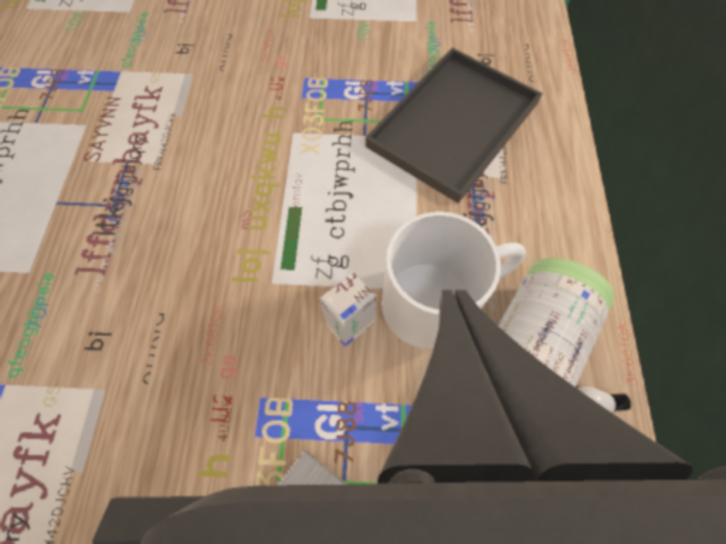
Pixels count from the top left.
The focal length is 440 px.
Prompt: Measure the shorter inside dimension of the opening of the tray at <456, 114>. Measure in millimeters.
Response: approx. 111 mm

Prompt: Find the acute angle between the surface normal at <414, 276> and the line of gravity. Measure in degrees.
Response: approx. 0°

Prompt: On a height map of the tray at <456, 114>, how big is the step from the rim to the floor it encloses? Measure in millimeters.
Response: approx. 11 mm

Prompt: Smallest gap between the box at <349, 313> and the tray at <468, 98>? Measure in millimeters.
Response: approx. 147 mm

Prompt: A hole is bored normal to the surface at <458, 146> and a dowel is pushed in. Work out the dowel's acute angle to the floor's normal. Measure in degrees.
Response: approx. 0°

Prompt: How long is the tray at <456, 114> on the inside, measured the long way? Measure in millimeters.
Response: approx. 160 mm

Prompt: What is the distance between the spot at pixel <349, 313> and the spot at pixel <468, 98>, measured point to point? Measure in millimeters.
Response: approx. 313 mm

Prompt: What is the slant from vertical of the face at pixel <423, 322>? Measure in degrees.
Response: approx. 0°

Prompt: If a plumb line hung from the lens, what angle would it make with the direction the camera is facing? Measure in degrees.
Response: approx. 24°

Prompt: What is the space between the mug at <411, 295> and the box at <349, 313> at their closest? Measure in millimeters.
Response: approx. 10 mm

